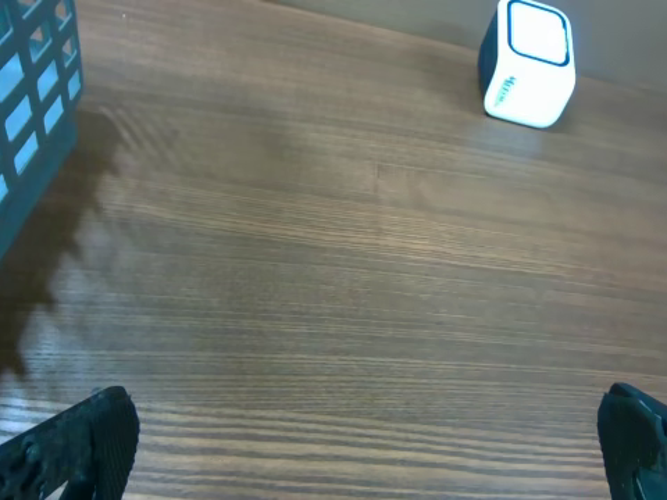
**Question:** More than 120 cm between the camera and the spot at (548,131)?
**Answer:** no

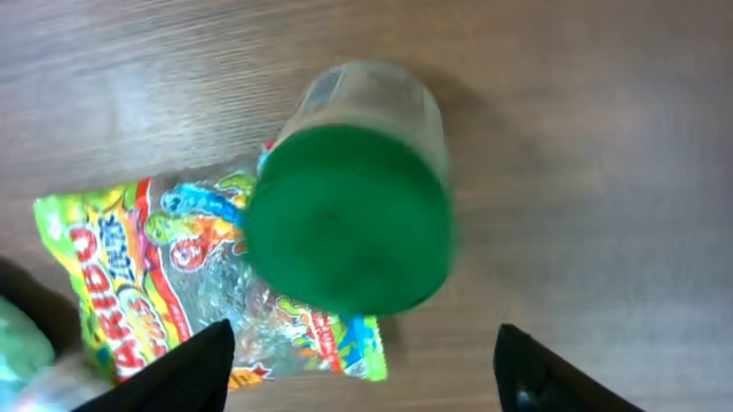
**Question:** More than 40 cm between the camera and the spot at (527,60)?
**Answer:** no

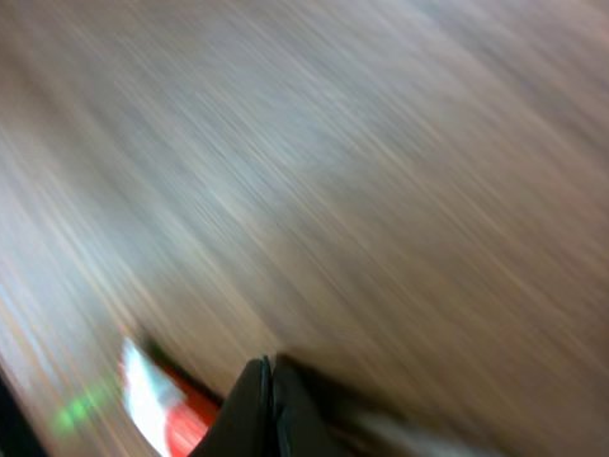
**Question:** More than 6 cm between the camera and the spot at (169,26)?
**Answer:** yes

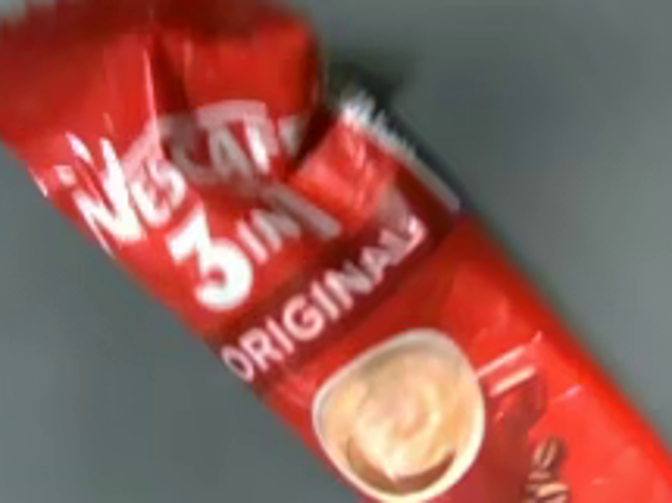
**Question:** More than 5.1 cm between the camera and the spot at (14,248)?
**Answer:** yes

